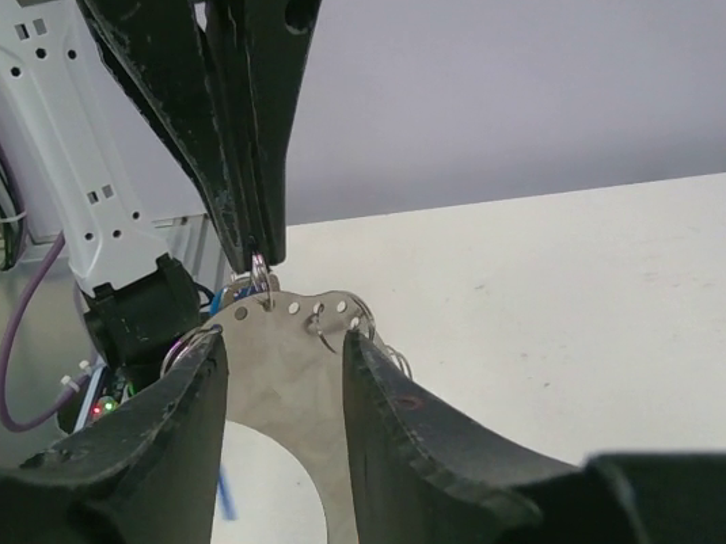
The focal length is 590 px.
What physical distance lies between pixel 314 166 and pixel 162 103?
64.8cm

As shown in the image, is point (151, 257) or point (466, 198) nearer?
point (151, 257)

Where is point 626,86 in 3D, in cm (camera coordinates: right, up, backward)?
(31.3, 22.4, -74.7)

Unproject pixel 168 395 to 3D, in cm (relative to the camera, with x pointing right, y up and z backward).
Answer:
(-3.3, -2.1, -9.6)

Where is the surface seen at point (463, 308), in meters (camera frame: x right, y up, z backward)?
(0.093, -0.035, -0.574)

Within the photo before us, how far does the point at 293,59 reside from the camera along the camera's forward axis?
4.81 inches

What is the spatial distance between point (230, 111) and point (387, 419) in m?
0.08

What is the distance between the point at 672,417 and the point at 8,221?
2.409ft

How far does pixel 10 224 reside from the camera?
0.69 m

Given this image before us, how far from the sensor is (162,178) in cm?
73.2

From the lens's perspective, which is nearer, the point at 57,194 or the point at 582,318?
the point at 57,194

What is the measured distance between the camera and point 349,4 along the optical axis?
2.101 feet

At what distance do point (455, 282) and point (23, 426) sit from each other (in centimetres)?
42.9

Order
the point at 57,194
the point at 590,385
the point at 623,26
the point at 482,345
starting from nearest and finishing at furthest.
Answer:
the point at 57,194 < the point at 590,385 < the point at 482,345 < the point at 623,26

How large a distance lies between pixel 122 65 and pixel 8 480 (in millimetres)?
93

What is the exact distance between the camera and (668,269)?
60.7 cm

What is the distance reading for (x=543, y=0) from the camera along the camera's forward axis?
670 millimetres

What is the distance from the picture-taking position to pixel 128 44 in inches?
4.09

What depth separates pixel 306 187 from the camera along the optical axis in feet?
2.54

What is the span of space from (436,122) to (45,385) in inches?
21.14

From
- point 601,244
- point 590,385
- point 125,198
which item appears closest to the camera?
point 125,198

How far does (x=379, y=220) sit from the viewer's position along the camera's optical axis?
713mm

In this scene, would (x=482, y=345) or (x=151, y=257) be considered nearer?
(x=151, y=257)
